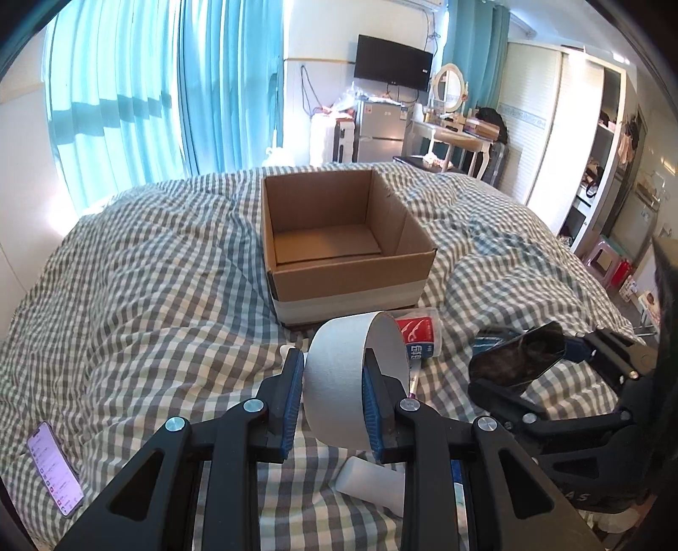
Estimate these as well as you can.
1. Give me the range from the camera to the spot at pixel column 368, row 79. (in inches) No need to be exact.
The camera is 65 in from the spot at pixel column 368, row 79.
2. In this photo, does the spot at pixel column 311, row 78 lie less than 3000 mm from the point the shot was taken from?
yep
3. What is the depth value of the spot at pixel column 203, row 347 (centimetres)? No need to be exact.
The spot at pixel column 203, row 347 sits about 21 cm away.
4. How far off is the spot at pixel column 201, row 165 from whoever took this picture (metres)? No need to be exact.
That's 1.98 m.
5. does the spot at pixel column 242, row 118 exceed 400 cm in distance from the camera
nope
